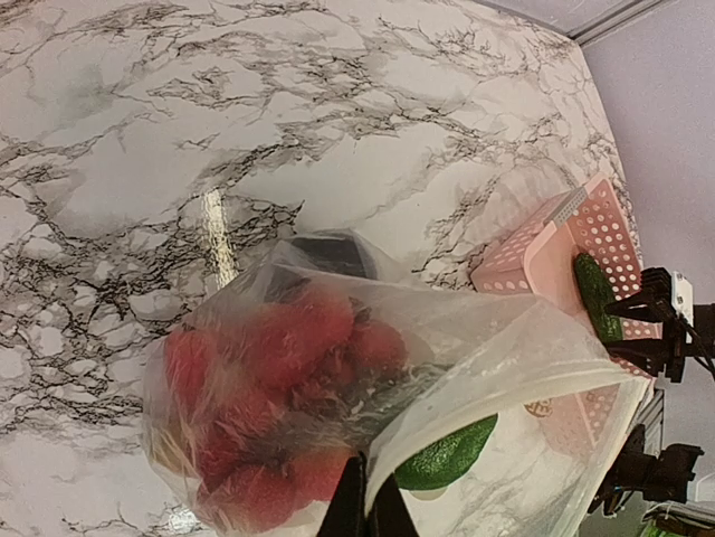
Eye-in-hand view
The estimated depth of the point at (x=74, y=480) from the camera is 19.9cm.
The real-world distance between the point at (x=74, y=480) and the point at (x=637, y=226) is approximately 85.3cm.
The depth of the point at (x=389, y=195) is 33.4cm.
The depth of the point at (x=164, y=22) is 25.4cm.
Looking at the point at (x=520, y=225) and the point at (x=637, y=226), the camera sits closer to the point at (x=520, y=225).
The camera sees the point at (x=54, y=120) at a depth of 21.3cm.
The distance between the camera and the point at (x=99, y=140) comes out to 23.1cm.
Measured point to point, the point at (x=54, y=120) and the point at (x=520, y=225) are 47.2cm apart.
